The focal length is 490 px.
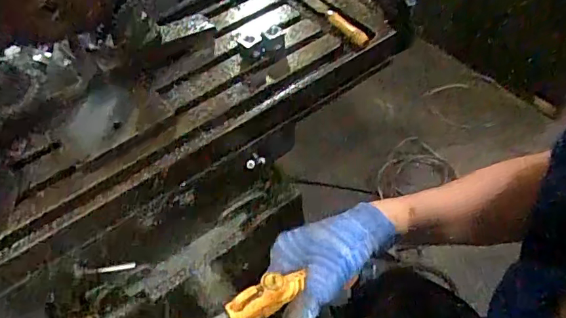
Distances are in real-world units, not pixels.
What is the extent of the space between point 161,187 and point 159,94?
13.0 centimetres

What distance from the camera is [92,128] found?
0.603m

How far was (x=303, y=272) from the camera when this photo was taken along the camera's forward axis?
0.420 meters

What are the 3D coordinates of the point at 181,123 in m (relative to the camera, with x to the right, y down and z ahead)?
(-0.127, -0.044, 0.612)

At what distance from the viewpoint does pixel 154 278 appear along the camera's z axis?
2.177 feet

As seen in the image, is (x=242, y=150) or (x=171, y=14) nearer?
(x=242, y=150)

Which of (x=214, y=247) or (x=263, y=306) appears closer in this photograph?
(x=263, y=306)

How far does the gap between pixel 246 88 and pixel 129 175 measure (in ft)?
0.619

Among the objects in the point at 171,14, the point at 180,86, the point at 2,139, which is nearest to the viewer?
the point at 2,139

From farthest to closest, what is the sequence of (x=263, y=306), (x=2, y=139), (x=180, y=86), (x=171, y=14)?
1. (x=171, y=14)
2. (x=180, y=86)
3. (x=2, y=139)
4. (x=263, y=306)

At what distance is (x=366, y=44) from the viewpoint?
0.684m

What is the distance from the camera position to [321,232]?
434 mm

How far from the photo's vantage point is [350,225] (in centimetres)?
43.6

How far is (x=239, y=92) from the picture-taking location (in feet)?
2.117

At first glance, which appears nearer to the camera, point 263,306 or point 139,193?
point 263,306

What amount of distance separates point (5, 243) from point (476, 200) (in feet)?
1.588

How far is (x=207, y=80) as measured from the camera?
0.659 meters

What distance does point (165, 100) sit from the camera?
0.623 metres

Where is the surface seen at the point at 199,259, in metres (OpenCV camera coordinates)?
(-0.116, 0.138, 0.682)

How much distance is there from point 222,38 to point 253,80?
95mm

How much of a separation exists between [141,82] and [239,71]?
130 mm

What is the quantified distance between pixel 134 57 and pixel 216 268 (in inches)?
12.00

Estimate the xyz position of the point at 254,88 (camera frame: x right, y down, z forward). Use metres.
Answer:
(-0.038, -0.094, 0.649)
